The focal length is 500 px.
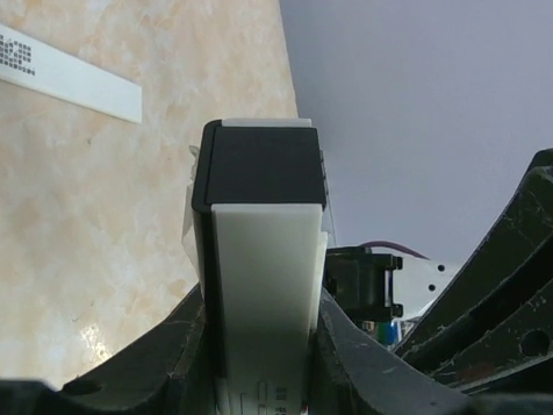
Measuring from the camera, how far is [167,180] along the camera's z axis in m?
0.406

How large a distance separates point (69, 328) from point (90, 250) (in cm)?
5.1

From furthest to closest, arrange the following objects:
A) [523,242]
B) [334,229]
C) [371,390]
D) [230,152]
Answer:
[334,229]
[523,242]
[230,152]
[371,390]

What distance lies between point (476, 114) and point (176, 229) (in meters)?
0.493

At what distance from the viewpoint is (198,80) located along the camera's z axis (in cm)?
45.8

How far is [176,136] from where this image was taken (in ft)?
1.382

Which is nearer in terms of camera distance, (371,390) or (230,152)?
(371,390)

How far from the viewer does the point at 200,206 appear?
0.085 meters

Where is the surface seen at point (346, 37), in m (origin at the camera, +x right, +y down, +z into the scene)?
(0.099, -0.239, 0.723)

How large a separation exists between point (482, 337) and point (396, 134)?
0.623m

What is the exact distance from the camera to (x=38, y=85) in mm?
283

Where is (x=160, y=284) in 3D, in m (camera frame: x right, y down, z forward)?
(-0.092, 0.061, 0.395)

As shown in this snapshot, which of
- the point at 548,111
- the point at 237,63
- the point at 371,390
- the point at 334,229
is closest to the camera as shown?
the point at 371,390

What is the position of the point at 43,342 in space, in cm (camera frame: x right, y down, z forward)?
(-13.4, 7.8, 28.1)

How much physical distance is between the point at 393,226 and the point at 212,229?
0.780 metres

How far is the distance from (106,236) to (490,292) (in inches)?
9.78

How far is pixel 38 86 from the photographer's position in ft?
0.929

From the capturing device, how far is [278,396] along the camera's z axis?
0.117 meters

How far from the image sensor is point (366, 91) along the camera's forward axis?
749 mm

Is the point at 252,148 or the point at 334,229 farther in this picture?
the point at 334,229

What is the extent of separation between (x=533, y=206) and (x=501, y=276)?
0.026 metres

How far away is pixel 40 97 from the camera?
0.937 ft

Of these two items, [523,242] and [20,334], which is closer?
[523,242]
